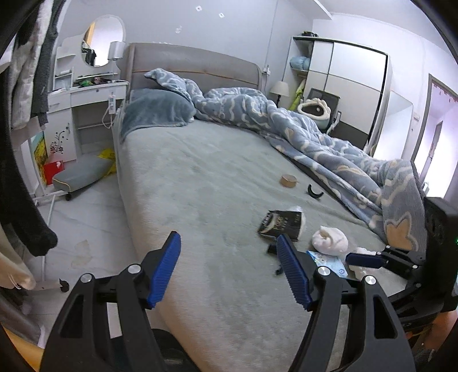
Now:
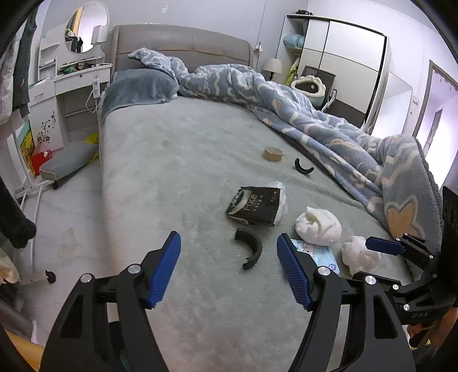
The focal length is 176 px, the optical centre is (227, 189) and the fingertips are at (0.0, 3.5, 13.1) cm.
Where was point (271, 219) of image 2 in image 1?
[295, 235]
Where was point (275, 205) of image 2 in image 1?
[298, 225]
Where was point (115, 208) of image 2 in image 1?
[157, 226]
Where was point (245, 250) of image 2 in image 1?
[276, 260]
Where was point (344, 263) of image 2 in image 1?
[350, 269]
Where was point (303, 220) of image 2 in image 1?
[318, 236]
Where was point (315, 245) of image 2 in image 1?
[328, 255]
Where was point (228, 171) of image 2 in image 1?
[254, 196]
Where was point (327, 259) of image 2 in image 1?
[337, 266]
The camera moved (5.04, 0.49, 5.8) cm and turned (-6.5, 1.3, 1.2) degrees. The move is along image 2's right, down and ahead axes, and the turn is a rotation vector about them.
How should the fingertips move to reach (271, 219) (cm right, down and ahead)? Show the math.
Same point in image 1: (295, 235)
Lens distortion: too large to triangulate
Depth ≈ 21.2 cm
Right of the camera = (x - centre x) * depth / focal length = (271 - 227) * 21.2 / 176 = 5.3 cm
Down from the camera = (y - centre y) * depth / focal length = (219 - 189) * 21.2 / 176 = 3.6 cm
Offset = (right, down, depth) - fingertips = (5.3, 3.6, 21.2) - (0.0, 3.5, 13.1) = (5.3, 0.1, 8.1) cm
Between the fingers? no
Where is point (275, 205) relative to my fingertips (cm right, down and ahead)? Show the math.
Same point in image 1: (298, 225)
Lens distortion: too large to triangulate
Depth ≈ 22.0 cm
Right of the camera ≈ 6.2 cm
Down from the camera ≈ 2.1 cm
Offset = (right, down, depth) - fingertips = (6.2, 2.1, 22.0) - (0.0, 3.5, 13.1) = (6.2, -1.4, 8.9) cm
Between the fingers? no
